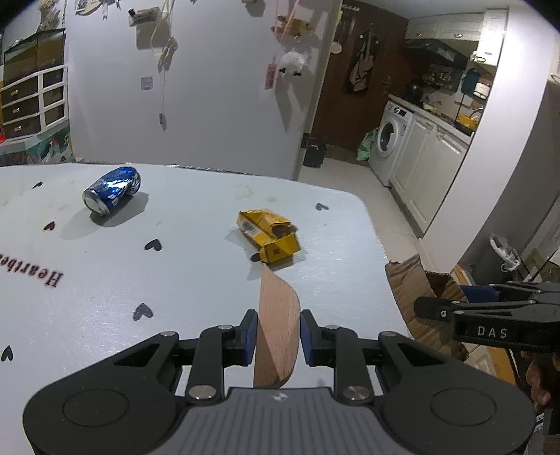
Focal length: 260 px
Camera directions only: what left/right, up/down and forward/back move takes the dented blue can at (112, 191) to the crumpled yellow carton at (268, 235)?
[A] left by 0.257 m, then up by 0.076 m, then forward by 0.018 m
[B] right by 0.257 m, then up by 0.076 m, then forward by 0.018 m
[C] right by 0.257 m, then down by 0.076 m, then forward by 0.018 m
[D] left by 0.257 m, then down by 0.076 m, then forward by 0.018 m

[C] right by 0.257 m, then down by 0.076 m, then forward by 0.018 m

Is the crumpled yellow carton at (268, 235) narrow enough to be grasped by fingers that can open only to 0.12 m?
[A] No
[B] Yes

[B] Yes

